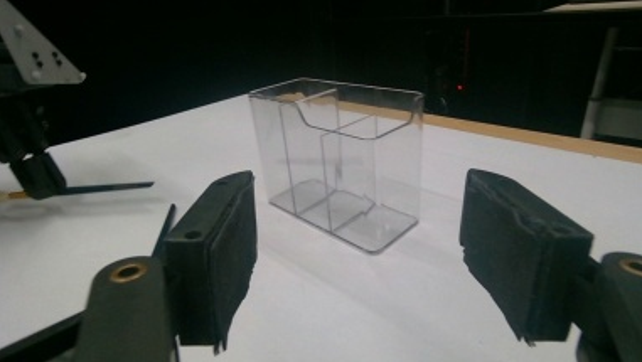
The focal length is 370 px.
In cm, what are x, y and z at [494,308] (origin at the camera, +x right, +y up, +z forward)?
(9.7, -7.2, 20.4)

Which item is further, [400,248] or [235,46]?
[235,46]

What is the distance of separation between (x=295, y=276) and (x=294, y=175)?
0.265 feet

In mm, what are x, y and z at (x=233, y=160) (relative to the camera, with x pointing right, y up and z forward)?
(-104, 24, 438)

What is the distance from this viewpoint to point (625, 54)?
4.374ft

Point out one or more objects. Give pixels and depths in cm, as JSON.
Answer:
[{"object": "organizer", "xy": [337, 165], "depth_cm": 24.4}]

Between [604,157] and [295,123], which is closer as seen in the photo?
[295,123]

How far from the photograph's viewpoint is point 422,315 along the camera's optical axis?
0.674ft

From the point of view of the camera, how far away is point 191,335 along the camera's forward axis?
7.1cm

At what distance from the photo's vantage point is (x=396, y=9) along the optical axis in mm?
1582

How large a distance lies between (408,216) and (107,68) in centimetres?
97.2

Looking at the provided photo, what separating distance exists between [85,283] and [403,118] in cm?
25.3

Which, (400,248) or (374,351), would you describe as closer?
(374,351)

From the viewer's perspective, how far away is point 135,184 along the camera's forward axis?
370 mm

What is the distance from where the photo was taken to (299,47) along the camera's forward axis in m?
1.502

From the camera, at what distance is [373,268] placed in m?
0.244

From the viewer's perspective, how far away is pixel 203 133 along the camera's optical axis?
54.0cm

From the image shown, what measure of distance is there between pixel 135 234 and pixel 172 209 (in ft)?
0.128
